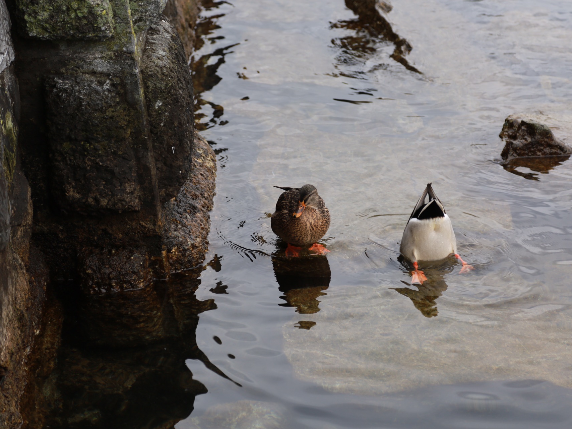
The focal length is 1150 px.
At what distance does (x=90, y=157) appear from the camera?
8447 mm

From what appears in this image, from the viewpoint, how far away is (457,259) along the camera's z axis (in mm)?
10927

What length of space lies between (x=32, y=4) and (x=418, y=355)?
3.59 m

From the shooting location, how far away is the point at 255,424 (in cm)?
698

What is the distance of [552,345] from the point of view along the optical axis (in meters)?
8.35

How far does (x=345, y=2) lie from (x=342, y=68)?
5148 mm

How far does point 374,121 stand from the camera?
16.2 meters

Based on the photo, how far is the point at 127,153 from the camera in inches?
340

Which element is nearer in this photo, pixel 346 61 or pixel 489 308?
pixel 489 308

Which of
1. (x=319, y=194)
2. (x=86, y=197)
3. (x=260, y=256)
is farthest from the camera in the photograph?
(x=319, y=194)

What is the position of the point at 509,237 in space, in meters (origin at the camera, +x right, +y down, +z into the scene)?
(2.21, 0.23, 11.37)

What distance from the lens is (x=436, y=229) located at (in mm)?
10586

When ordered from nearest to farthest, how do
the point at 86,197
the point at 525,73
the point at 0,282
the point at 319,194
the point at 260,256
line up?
the point at 0,282 < the point at 86,197 < the point at 260,256 < the point at 319,194 < the point at 525,73

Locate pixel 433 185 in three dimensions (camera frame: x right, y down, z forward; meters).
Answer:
(1.72, -0.34, 13.47)

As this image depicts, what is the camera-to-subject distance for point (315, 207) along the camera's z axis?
35.9 feet

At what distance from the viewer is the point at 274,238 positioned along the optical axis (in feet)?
38.6

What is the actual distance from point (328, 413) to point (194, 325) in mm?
1970

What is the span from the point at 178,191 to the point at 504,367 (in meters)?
3.47

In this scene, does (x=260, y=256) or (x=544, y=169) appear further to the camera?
(x=544, y=169)

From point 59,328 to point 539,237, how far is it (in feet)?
16.5

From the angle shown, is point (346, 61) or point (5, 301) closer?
point (5, 301)

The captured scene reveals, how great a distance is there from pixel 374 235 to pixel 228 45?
975 cm

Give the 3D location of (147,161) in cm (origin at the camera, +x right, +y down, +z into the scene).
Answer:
(-106, -41, 883)
